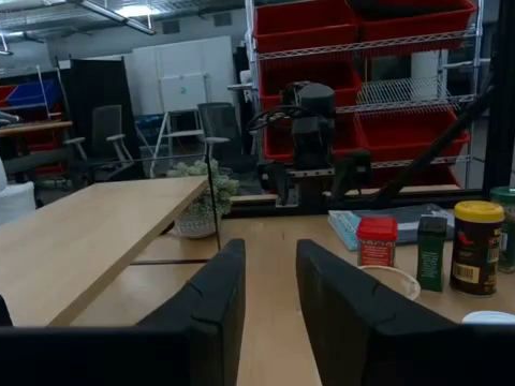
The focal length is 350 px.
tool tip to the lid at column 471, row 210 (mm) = 377
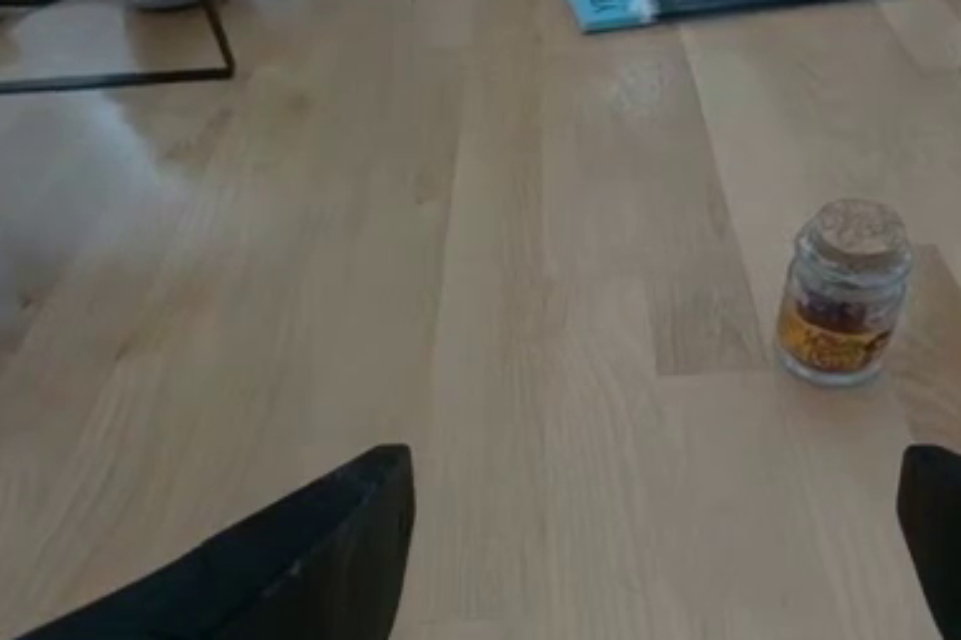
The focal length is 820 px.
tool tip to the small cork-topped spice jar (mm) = 180
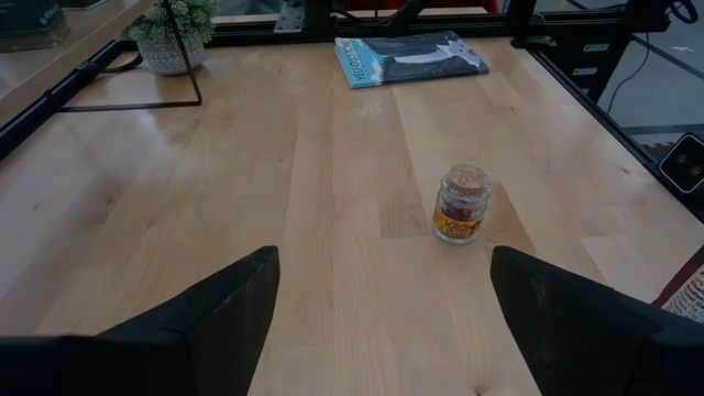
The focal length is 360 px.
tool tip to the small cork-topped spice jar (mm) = 179
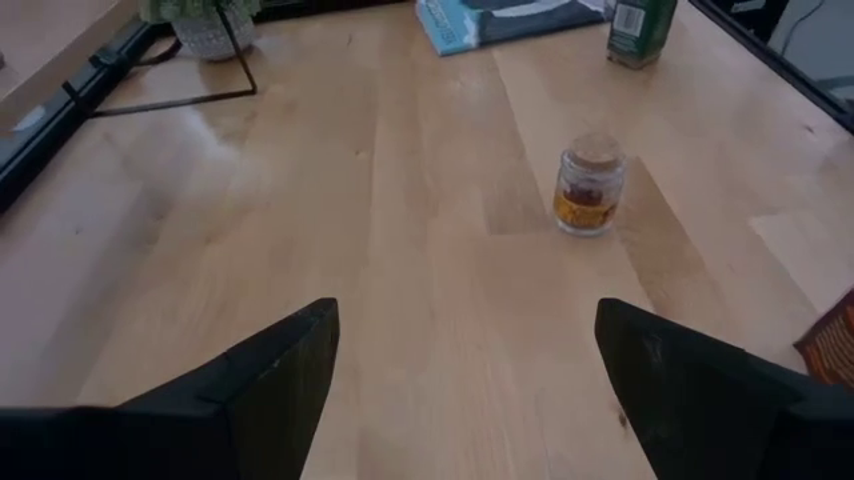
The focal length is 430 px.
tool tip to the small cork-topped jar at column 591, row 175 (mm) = 180
